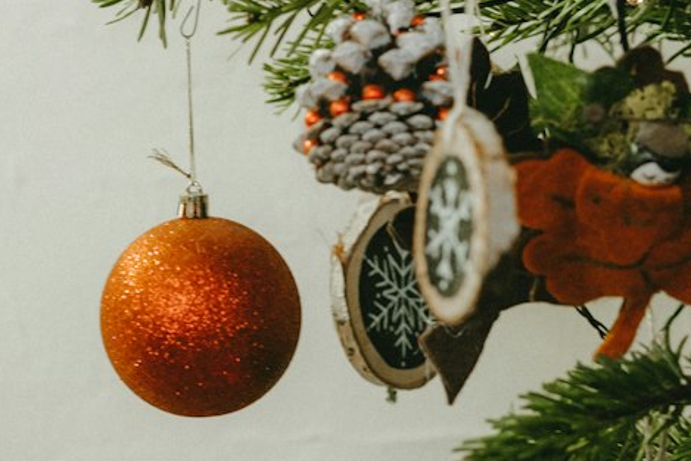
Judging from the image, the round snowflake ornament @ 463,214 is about 5.6 centimeters long.
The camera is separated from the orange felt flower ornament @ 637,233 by 61.6 centimeters.
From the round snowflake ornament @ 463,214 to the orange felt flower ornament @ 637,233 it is 6.0 centimeters.
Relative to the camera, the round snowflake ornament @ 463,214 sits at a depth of 58.2 centimeters.
